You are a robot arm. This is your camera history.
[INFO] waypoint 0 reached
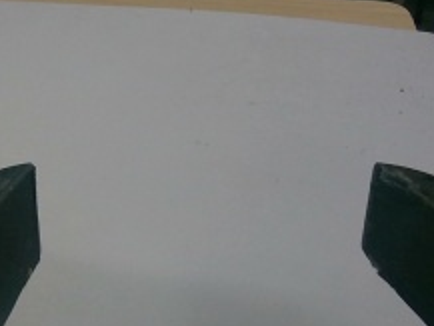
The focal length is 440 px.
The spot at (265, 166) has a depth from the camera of 25.0 centimeters.
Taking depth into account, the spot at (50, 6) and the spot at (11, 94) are 13.2 centimeters apart.
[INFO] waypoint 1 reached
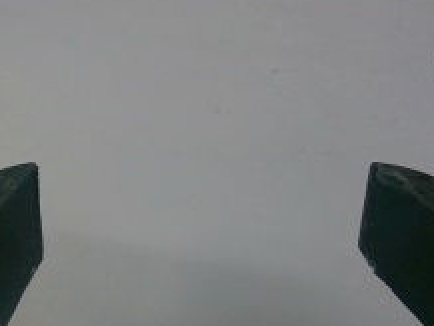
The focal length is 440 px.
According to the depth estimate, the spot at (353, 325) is 17.2 centimeters from the camera.
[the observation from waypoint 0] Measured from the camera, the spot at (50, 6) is 37.8 centimeters away.
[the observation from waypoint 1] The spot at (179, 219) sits 20.0 centimeters from the camera.
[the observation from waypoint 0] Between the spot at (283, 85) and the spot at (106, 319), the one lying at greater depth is the spot at (283, 85).
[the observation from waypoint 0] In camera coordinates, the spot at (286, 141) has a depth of 26.6 centimeters.
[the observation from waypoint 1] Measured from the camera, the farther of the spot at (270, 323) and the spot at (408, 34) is the spot at (408, 34).
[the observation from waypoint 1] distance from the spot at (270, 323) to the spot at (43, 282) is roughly 9.4 centimeters
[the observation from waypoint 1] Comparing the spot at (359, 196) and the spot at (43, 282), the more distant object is the spot at (359, 196).
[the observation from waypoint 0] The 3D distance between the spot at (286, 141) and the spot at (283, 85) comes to 5.7 centimeters.
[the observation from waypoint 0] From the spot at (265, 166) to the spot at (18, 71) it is 19.5 centimeters.
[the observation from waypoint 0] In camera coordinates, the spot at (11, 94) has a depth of 28.6 centimeters.
